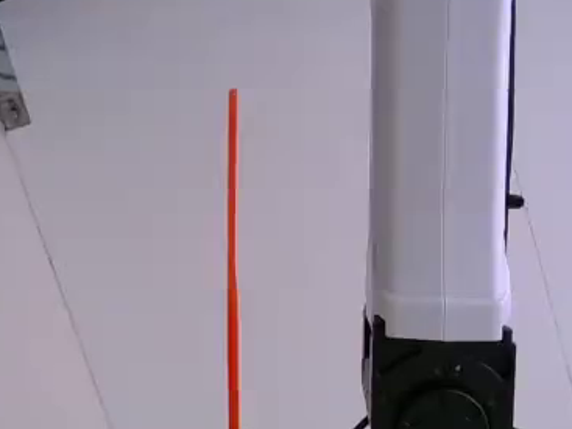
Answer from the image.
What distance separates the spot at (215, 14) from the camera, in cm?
Around 74.6 centimetres.
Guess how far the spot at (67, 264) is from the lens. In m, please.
Around 0.780 metres.
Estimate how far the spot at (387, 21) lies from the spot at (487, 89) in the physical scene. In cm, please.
Around 4.7 centimetres.
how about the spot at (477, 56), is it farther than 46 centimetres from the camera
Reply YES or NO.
NO.
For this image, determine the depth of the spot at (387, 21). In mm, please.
Around 249 millimetres.
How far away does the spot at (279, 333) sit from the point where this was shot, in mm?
Around 788 millimetres.
